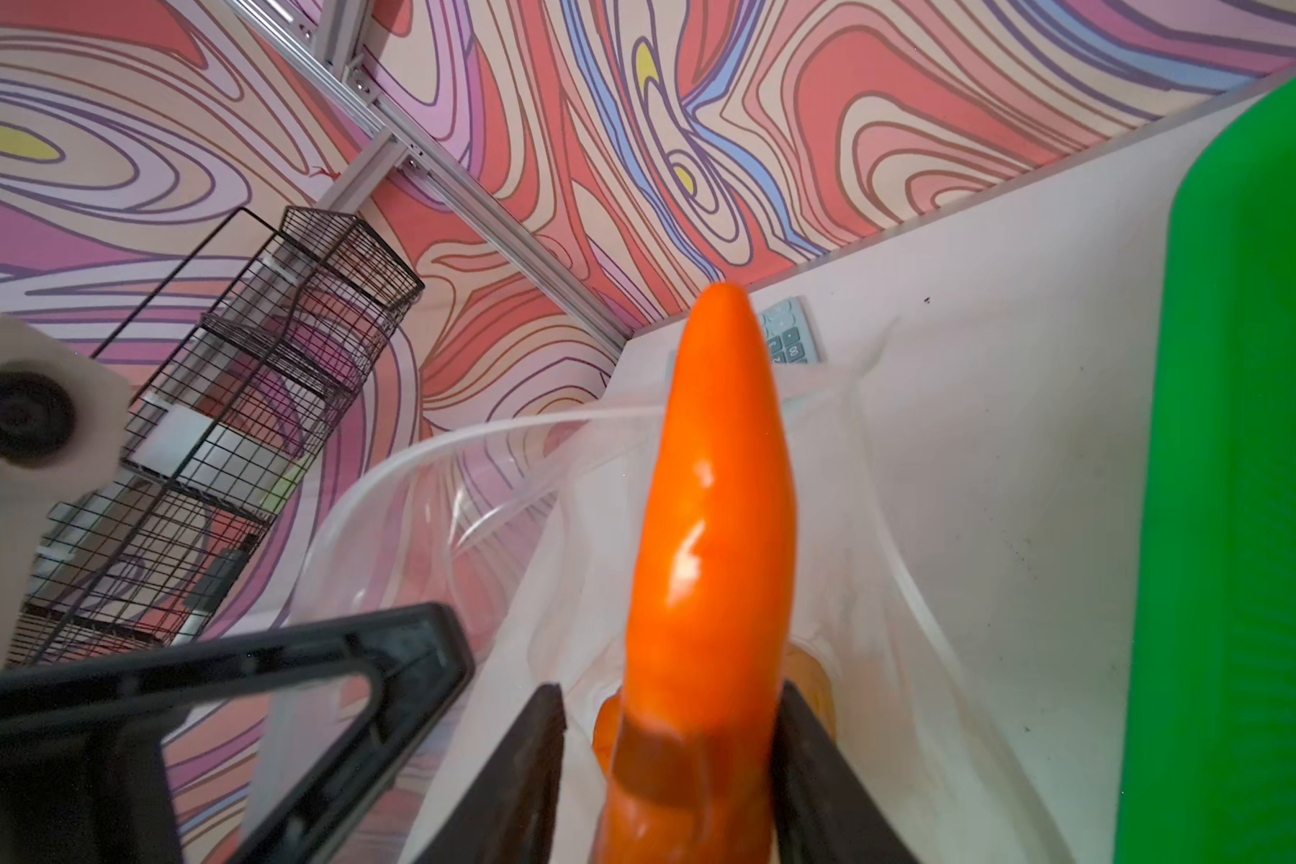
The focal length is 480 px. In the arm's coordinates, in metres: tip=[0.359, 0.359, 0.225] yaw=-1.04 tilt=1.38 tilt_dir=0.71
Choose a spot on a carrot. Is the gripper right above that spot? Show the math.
Carrot: pixel (711, 524)
Spot straight below the gripper: (1004, 855)
Offset right in the picture ≈ 0.038 m, after correcting for the viewing angle (in raw pixels, the point is left of the landing spot)
Offset up in the picture ≈ 0.004 m
Picture right, in the arm's axes = (cos(yaw), sin(yaw)) = (cos(-1.04), sin(-1.04)) = (0.506, -0.862)
Picture up, in the arm's axes = (-sin(yaw), cos(yaw)) = (0.862, 0.506)
Move = offset right × picture right + offset up × picture up = 0.038 × (0.506, -0.862) + 0.004 × (0.862, 0.506) = (0.023, -0.031) m
Target = tip + move = (0.359, 0.359) + (0.023, -0.031) = (0.382, 0.328) m
Length of the move = √(0.023² + (-0.031)²) = 0.039 m
Lined up (within 0.02 m)? 0.039 ≥ 0.02, so no
